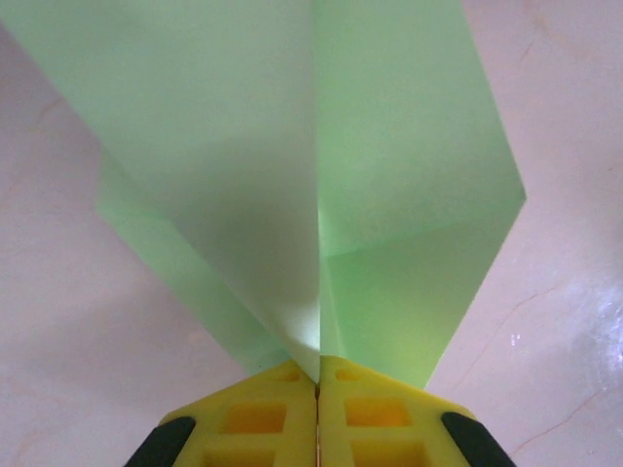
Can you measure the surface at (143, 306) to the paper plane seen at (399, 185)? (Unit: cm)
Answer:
8.4 centimetres
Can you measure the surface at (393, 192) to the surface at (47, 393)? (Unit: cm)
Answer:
11.9 centimetres
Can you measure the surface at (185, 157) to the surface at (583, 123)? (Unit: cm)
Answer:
12.2 centimetres
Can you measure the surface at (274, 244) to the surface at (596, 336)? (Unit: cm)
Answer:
13.4 centimetres
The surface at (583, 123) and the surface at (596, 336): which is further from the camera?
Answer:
The surface at (596, 336)
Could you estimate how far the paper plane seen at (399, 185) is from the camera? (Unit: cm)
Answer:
11.9 centimetres
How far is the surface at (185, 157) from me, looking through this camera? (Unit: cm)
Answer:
10.2 centimetres
